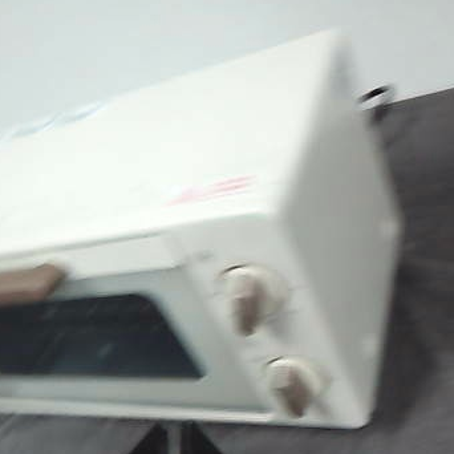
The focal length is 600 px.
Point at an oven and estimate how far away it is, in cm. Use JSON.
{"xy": [149, 236], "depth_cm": 32.3}
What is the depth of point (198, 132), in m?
0.380
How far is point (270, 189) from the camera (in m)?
0.294
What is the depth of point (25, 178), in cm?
45.4
